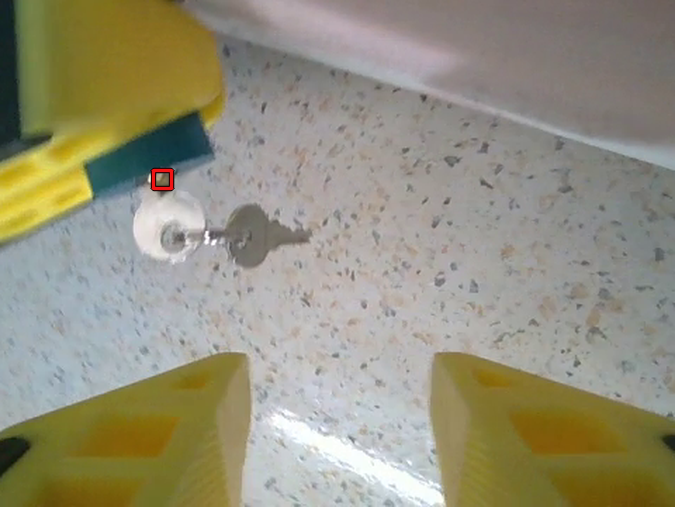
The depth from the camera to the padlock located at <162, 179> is 11.0 cm.
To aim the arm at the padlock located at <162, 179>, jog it 3.5 cm to the left and 2.3 cm up.
